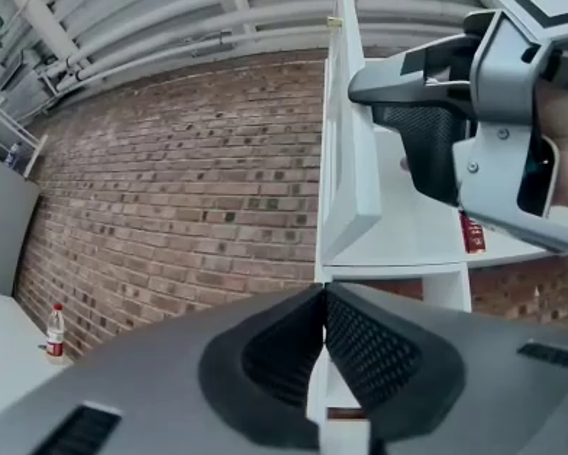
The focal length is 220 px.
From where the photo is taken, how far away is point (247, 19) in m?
0.905

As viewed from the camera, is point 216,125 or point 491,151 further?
point 216,125

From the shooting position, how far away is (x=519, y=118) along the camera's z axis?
0.052 m

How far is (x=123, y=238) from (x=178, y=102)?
33.68 inches

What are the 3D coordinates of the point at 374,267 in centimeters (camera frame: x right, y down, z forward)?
(16.7, 8.0, 39.8)

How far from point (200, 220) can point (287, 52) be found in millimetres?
1145

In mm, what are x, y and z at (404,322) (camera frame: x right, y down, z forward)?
(40, 35, 69)

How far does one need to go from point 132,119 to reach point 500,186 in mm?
1794

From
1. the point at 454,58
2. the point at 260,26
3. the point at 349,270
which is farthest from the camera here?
the point at 260,26

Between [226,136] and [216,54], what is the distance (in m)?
0.903

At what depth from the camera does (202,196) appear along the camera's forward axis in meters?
0.923

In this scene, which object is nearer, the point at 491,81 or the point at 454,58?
the point at 491,81

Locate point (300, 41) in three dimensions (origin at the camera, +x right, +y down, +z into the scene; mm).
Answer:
(69, -1161, 1060)

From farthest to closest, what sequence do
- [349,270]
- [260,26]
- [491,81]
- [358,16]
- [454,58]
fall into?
[260,26] > [358,16] > [349,270] > [454,58] > [491,81]

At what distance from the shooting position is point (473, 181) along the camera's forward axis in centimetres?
7.6

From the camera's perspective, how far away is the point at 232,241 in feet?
2.736

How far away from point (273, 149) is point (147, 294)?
80.7 centimetres

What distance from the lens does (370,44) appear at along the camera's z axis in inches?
38.22

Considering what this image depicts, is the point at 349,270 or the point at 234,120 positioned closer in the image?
the point at 349,270

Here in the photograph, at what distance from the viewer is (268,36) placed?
3.326 ft

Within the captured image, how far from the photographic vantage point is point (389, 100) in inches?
4.44

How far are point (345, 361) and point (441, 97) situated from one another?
0.141 m

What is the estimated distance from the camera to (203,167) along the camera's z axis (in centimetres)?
96.8
